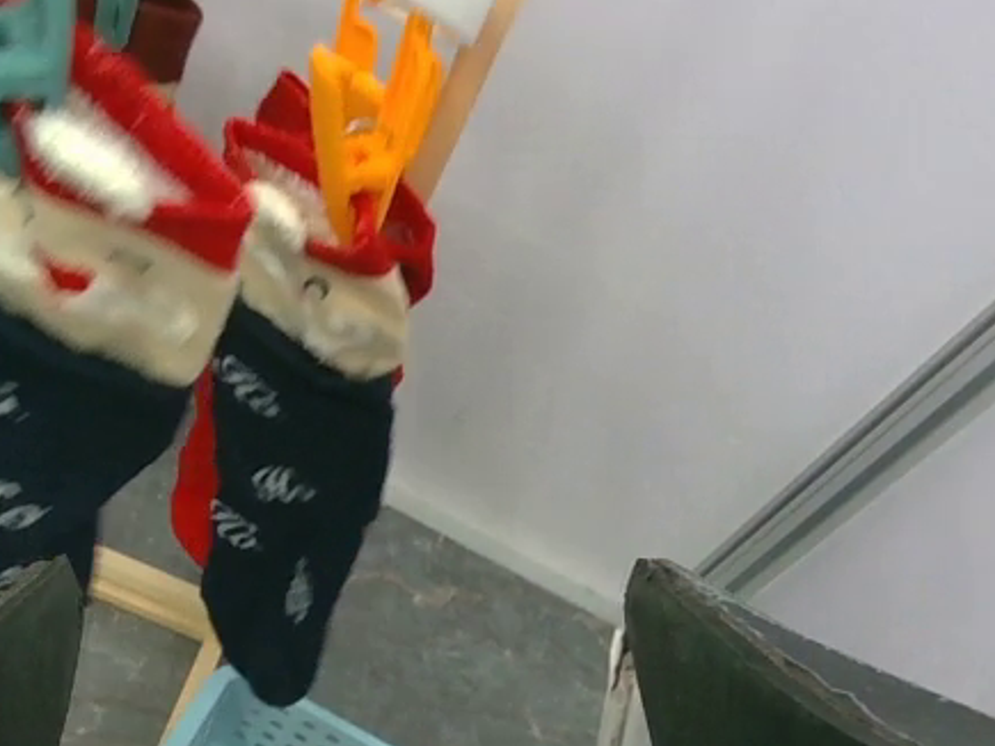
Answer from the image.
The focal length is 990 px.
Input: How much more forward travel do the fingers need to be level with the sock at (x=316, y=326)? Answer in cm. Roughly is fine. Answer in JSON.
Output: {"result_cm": 15}
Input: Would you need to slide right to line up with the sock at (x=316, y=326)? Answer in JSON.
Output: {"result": false}
